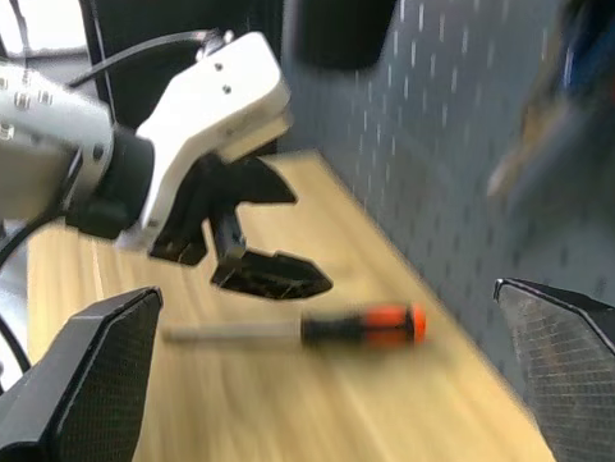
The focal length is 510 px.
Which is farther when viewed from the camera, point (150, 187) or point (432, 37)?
point (432, 37)

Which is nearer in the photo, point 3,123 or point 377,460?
point 3,123

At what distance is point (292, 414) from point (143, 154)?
184mm

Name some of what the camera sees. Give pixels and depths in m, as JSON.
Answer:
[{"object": "screwdriver", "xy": [313, 328], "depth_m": 0.359}]

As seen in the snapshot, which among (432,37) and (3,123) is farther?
(432,37)

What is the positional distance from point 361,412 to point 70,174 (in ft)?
0.736

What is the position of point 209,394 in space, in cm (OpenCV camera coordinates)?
(-6.4, 10.7, 31.9)

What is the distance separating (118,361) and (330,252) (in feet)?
1.179

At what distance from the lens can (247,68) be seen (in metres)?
0.243

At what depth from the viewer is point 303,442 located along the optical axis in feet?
0.990

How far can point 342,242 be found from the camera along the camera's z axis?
44.8cm

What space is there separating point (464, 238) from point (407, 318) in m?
0.076

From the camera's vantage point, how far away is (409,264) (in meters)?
0.461

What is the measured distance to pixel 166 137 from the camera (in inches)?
9.69

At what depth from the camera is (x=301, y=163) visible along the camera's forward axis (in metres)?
0.563

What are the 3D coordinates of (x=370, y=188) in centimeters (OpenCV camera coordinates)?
(6.1, -4.1, 50.5)

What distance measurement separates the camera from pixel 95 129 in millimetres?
231

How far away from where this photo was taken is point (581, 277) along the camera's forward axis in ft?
0.977
